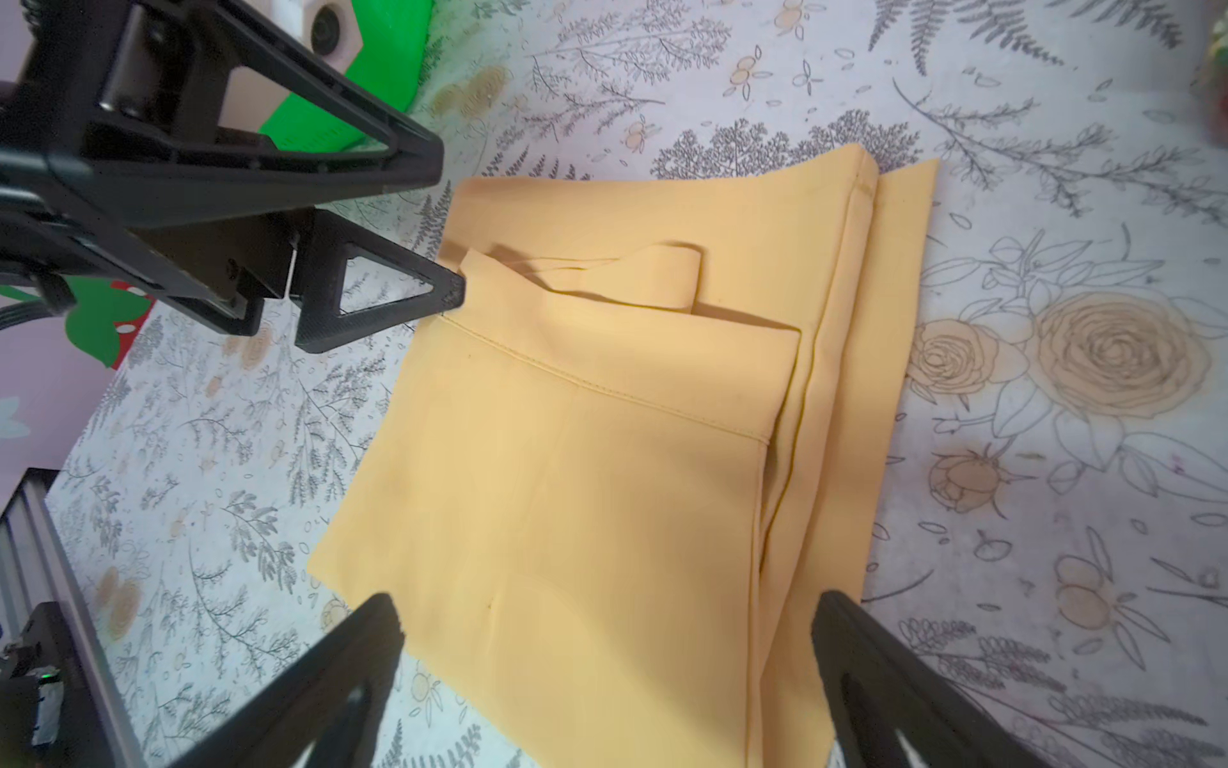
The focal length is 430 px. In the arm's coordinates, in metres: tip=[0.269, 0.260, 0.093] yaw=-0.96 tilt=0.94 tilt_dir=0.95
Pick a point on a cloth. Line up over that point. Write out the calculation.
Cloth: pixel (598, 466)
Spot straight below the gripper: (675, 601)
Error right in the picture ≈ -0.026 m
Error up in the picture ≈ 0.044 m
Picture right, in the arm's axes = (cos(yaw), sin(yaw)) = (cos(-0.96), sin(-0.96)) = (0.574, -0.819)
Picture up, in the arm's axes = (-sin(yaw), cos(yaw)) = (0.819, 0.574)
Move = error right × picture right + error up × picture up = -0.026 × (0.574, -0.819) + 0.044 × (0.819, 0.574) = (0.021, 0.047) m
Target = tip + move = (0.269, 0.260) + (0.021, 0.047) = (0.290, 0.307) m
Distance to move = √(0.021² + 0.047²) = 0.051 m
Lined up already (within 0.02 m)? 0.051 ≥ 0.02, so no
